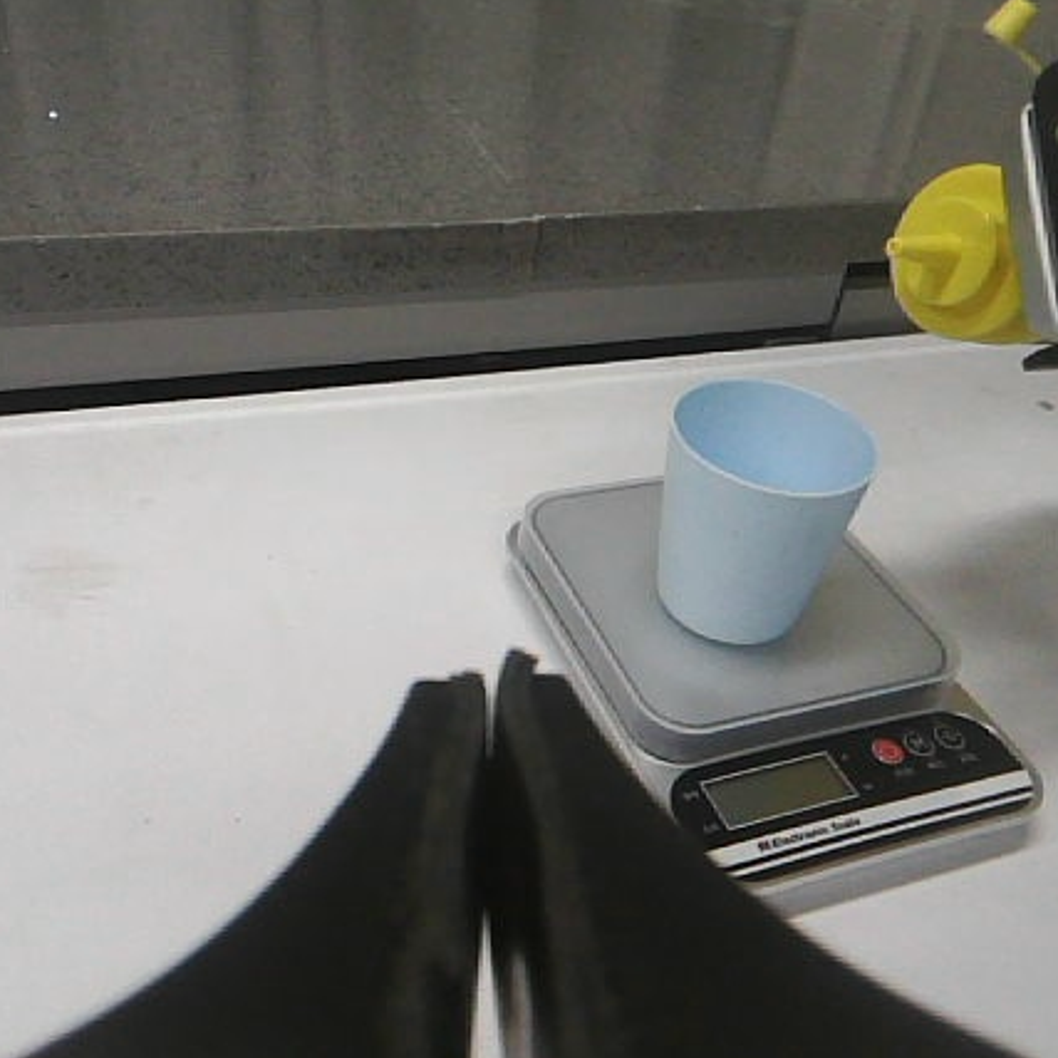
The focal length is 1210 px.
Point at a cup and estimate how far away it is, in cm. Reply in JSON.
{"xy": [766, 511], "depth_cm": 41.6}
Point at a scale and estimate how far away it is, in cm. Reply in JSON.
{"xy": [875, 647], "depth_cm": 47.8}
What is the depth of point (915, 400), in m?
0.717
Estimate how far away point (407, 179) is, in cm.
66.0
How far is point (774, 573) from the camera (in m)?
0.438
